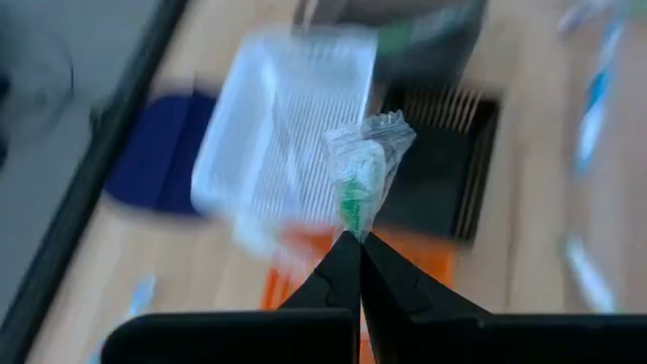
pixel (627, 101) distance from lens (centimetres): 33
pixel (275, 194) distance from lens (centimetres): 37
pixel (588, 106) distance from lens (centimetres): 33
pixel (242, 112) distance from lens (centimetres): 36
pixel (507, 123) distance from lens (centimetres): 35
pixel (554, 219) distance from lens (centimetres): 31
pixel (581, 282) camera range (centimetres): 28
